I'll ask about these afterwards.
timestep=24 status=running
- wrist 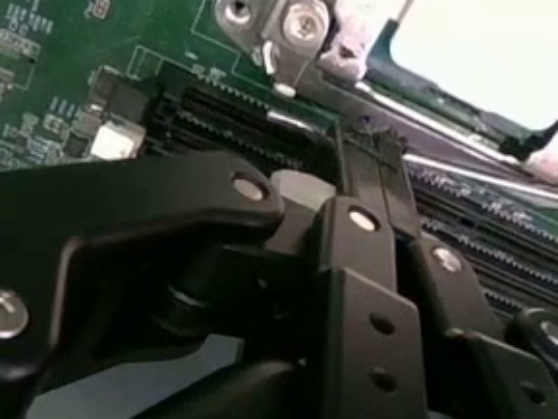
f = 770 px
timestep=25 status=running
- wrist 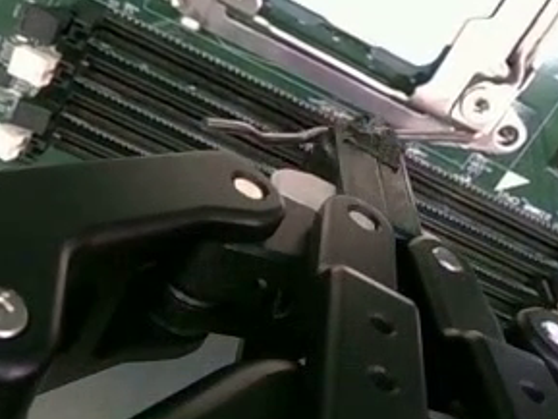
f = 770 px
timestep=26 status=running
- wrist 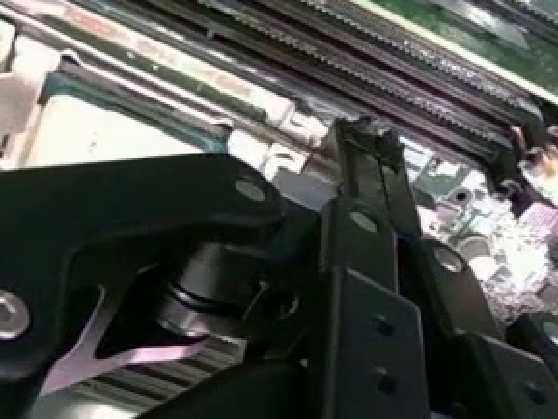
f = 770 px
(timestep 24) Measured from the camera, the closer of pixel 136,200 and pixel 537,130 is pixel 136,200.
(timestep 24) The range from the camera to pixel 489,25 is 143 mm.
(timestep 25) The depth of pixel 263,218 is 108 mm.
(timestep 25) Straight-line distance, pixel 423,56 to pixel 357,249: 75 mm.
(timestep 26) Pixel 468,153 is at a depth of 175 mm.
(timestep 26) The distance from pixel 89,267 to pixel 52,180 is 12 mm.
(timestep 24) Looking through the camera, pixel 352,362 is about 83 mm away.
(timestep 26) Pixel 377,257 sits 112 mm from the camera.
